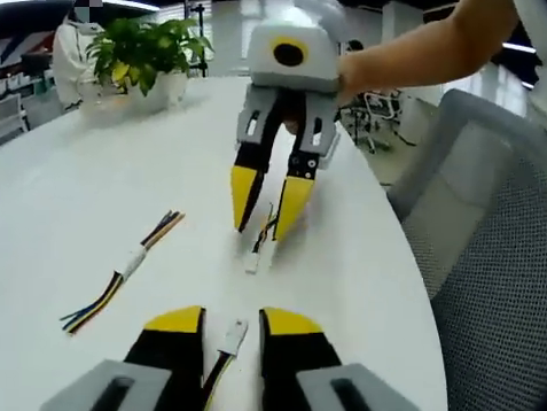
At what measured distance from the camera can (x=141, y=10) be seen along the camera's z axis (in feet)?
11.41

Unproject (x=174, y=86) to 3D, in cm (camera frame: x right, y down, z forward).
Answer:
(-27.7, -34.4, 59.8)

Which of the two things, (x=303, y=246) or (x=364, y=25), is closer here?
(x=303, y=246)

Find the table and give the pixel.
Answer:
(22,255)

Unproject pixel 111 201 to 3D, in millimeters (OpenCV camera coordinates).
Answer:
(-198, -3, 251)

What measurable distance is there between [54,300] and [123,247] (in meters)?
0.09

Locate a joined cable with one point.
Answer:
(124, 276)

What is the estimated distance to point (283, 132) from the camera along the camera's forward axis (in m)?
0.49

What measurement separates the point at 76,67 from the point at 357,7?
16.372 ft

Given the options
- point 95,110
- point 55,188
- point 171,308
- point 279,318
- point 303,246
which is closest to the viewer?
point 279,318

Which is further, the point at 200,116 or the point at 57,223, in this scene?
the point at 200,116

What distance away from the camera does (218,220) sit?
241 millimetres

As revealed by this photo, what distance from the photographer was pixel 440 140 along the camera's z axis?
248 mm

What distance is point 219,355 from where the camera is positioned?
0.13 meters

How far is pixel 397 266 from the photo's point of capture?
20.1 cm

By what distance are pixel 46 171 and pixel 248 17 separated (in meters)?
5.25

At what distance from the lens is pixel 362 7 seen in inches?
134.49

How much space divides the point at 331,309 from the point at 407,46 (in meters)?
0.31

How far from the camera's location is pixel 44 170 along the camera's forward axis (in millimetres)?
311
